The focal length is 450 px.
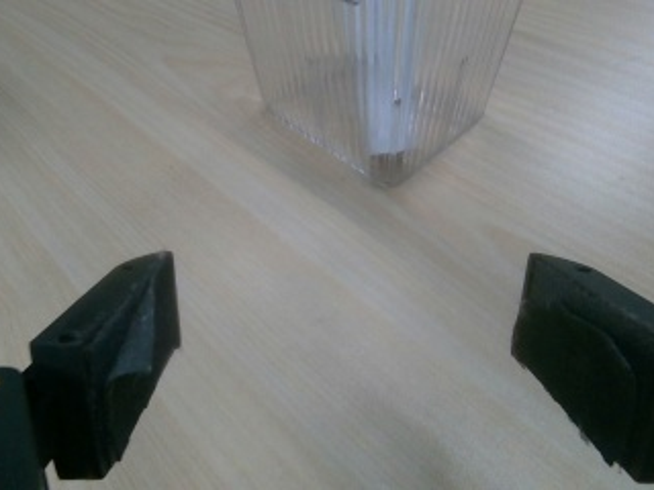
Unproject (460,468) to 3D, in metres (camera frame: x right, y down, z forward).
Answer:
(0.044, 0.073, 0.146)

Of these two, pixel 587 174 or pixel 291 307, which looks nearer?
pixel 291 307

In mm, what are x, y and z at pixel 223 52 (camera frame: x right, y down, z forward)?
(-70, -131, 299)

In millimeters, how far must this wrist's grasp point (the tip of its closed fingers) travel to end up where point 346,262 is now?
82

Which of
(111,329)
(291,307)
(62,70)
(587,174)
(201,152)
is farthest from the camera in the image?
(62,70)

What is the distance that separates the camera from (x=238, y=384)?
166 millimetres

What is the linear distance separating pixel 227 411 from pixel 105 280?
0.317ft

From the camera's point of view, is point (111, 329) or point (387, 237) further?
point (387, 237)

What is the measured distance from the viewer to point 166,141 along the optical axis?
24.9 centimetres

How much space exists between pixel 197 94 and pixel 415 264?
0.175 meters

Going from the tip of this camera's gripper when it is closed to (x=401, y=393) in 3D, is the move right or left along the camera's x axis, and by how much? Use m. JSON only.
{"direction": "right", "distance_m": 0.023}

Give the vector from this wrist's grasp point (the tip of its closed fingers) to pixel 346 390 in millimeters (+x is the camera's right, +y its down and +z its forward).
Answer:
(4, 47, 50)

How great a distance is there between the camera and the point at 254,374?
0.168m

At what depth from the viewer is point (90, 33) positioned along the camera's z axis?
1.072ft

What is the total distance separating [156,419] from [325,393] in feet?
0.207

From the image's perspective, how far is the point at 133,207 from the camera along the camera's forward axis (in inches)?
8.72

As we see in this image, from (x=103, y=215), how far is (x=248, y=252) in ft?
0.268

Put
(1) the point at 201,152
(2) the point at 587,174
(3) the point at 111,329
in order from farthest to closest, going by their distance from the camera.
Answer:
(1) the point at 201,152 > (2) the point at 587,174 > (3) the point at 111,329

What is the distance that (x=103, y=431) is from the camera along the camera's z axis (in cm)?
6.5

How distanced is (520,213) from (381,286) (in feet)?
0.244

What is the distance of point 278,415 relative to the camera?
159 mm

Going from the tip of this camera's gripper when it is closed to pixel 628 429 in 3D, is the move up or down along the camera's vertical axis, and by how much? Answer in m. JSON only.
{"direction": "down", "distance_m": 0.023}

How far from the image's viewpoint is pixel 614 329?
2.93 inches

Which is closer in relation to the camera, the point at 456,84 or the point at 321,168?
the point at 456,84

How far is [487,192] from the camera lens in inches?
8.37

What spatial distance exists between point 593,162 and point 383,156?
10.5cm

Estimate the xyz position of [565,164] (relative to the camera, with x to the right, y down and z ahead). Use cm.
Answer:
(11.5, -3.9, 22.0)
